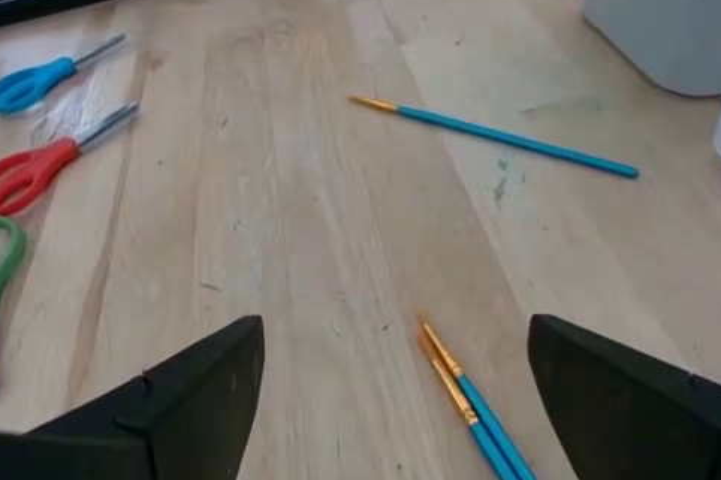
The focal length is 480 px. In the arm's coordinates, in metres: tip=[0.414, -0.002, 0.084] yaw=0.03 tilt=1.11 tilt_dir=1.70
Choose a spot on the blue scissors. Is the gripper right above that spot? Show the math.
Blue scissors: pixel (24, 85)
Going straight down, the gripper lands at: (422, 462)
Error right in the picture: about -0.278 m
Error up in the picture: about 0.291 m
Picture right, in the arm's axes = (cos(yaw), sin(yaw)) = (cos(0.03), sin(0.03)) = (1.000, 0.030)
Picture up, in the arm's axes = (-sin(yaw), cos(yaw)) = (-0.030, 1.000)
Move = error right * picture right + error up * picture up = -0.278 * (1.000, 0.030) + 0.291 * (-0.030, 1.000) = (-0.287, 0.283) m
Goal = tip + move = (0.414, -0.002) + (-0.287, 0.283) = (0.127, 0.281) m
Length of the move = sqrt((-0.287)^2 + 0.283^2) = 0.403 m
Lined up (within 0.02 m)? 0.403 >= 0.02, so no
